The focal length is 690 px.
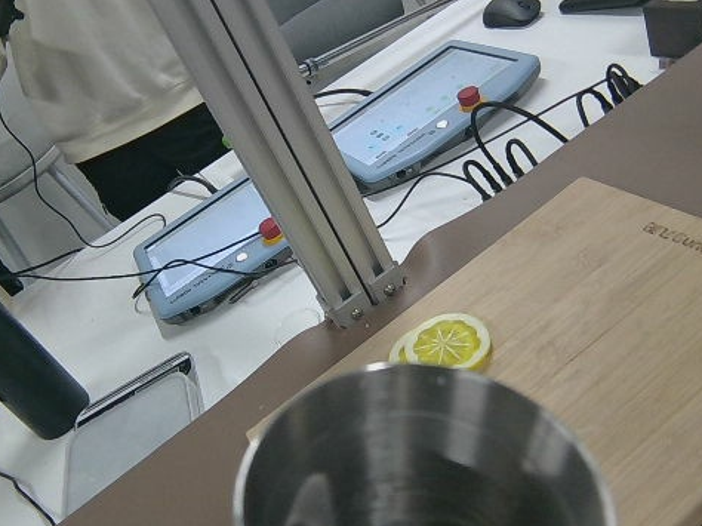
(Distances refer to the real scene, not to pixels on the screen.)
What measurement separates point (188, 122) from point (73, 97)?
0.218 meters

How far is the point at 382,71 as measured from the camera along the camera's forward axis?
1.174 m

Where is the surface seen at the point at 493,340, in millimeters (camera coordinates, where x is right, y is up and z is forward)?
(95, -51, 460)

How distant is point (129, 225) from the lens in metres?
1.150

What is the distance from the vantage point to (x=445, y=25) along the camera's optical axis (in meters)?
1.223

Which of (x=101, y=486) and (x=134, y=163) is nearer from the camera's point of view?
(x=101, y=486)

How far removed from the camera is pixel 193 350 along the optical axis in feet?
2.634

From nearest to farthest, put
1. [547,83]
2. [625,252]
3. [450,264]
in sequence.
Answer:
[625,252]
[450,264]
[547,83]

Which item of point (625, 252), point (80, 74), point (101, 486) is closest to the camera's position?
point (625, 252)

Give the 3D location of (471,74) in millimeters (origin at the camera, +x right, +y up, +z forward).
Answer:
(172, 269, 980)

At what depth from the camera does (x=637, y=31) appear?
3.060 ft

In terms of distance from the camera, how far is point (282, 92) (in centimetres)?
45.1

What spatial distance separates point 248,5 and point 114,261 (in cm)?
73.2

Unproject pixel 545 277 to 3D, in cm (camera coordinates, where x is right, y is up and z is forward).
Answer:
(13.6, -1.0, 48.3)

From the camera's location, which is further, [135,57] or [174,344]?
[135,57]

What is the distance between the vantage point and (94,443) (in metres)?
0.690

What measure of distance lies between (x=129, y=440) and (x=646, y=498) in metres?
0.490

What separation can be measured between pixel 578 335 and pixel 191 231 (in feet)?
2.134

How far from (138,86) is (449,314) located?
1.014 metres

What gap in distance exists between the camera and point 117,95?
1287 mm

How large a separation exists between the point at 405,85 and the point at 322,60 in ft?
0.537

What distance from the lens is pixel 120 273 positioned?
1029mm
